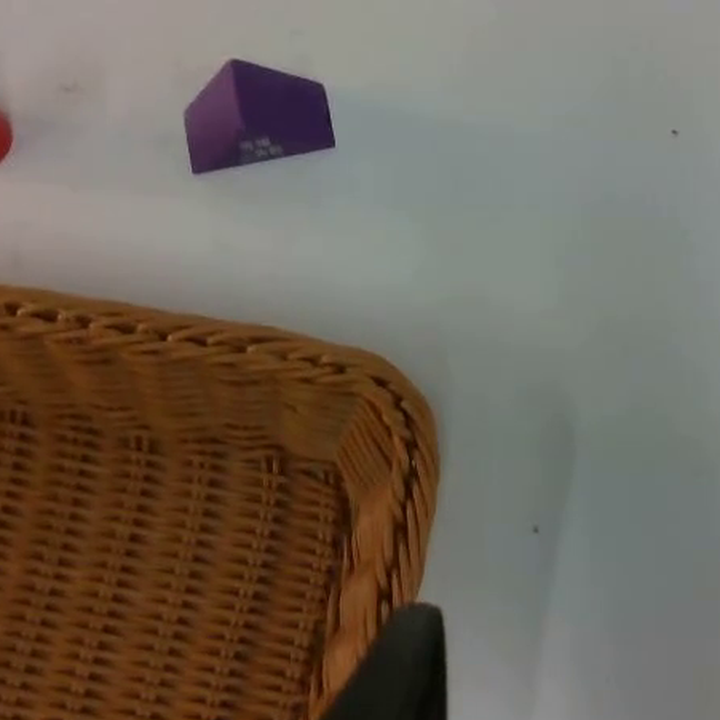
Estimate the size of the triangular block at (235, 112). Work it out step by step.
Physical size ≈ 5.9 cm
Endpoints: (184, 123), (326, 95)
Size in pixels = √((326 - 184)² + (123 - 95)²) = 145 px
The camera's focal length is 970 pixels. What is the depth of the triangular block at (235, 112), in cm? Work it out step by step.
Distance from the camera = focal length × physical size / size in pixels = 970 × 5.9 / 145 = 39.5 cm
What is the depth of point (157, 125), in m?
0.403
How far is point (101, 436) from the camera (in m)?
0.370
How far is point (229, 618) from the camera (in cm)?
35.4
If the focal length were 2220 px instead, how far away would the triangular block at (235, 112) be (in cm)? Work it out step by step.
Distance from the camera = focal length × physical size / size in pixels = 2220 × 5.9 / 145 = 90.3 cm
